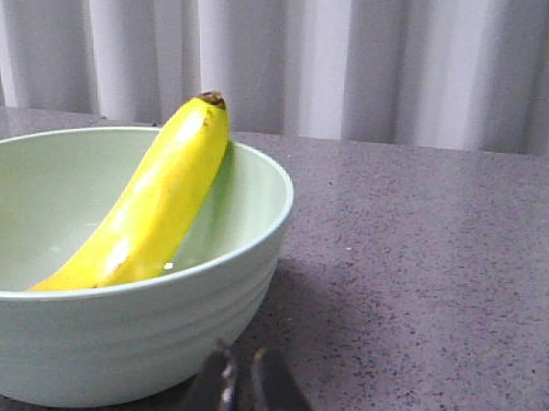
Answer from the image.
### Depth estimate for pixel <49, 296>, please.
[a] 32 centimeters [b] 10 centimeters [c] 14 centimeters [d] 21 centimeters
d

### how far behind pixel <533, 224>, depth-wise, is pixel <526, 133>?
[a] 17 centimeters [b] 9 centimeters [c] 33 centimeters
a

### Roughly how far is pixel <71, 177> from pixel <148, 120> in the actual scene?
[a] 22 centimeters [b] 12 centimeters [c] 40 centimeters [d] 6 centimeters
c

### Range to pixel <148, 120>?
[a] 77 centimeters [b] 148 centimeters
a

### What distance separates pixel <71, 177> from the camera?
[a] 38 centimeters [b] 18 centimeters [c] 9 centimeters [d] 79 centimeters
a

